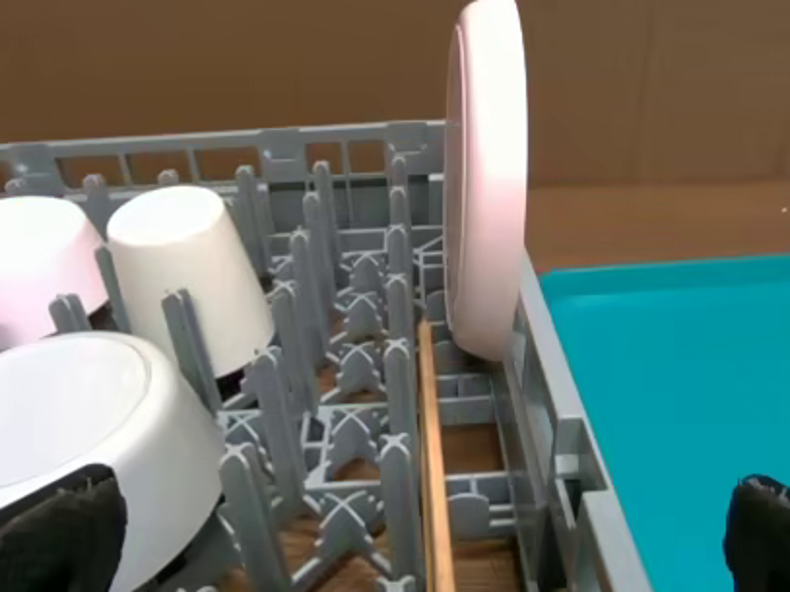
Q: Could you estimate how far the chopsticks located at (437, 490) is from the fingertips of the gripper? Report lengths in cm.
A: Approx. 16.8 cm.
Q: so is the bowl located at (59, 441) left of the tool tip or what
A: Yes.
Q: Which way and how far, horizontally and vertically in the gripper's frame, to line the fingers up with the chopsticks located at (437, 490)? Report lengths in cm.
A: 0.4 cm right, then 11.7 cm down.
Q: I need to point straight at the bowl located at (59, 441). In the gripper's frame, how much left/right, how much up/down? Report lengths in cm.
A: 12.2 cm left, then 6.8 cm down.
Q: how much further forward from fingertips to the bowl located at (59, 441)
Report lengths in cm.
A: Approx. 9.1 cm.
